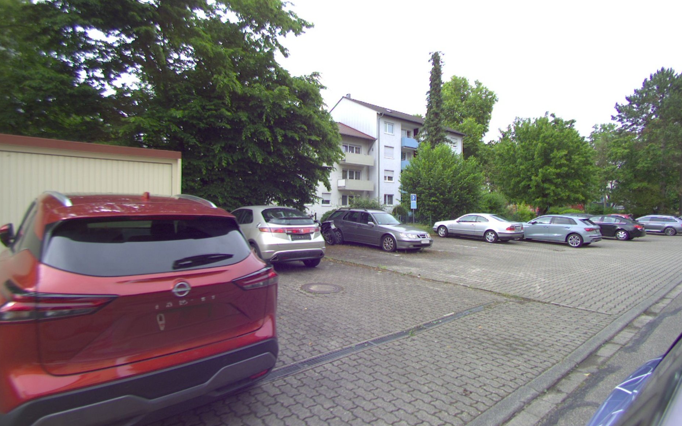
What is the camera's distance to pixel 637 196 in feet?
122

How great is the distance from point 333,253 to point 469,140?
199ft

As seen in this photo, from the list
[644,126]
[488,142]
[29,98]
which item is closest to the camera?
[29,98]

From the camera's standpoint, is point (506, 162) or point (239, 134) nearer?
point (239, 134)

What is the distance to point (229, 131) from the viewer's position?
38.2 feet

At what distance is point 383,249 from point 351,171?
95.0 feet

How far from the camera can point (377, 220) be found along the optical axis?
14797 millimetres

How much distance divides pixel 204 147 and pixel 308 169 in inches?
153

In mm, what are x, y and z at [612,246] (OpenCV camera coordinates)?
(12344, 1461, 16615)

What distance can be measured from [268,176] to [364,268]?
6341 mm

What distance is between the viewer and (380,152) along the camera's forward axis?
4187 centimetres

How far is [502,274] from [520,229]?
32.3 ft

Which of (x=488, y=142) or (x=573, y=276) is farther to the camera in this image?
(x=488, y=142)

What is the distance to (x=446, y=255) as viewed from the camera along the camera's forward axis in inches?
467

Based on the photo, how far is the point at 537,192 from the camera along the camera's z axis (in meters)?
31.7

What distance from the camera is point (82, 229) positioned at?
2113 mm

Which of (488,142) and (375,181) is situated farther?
(488,142)

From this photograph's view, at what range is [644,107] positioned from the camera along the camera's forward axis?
3739 cm

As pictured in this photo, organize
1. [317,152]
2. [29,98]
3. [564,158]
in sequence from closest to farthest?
[29,98]
[317,152]
[564,158]

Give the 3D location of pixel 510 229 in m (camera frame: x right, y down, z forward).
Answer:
(7.93, 0.74, 17.02)

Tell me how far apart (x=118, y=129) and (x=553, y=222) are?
18.5 meters

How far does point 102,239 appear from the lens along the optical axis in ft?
7.18

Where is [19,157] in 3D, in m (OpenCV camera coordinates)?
(-5.01, -0.83, 5.56)
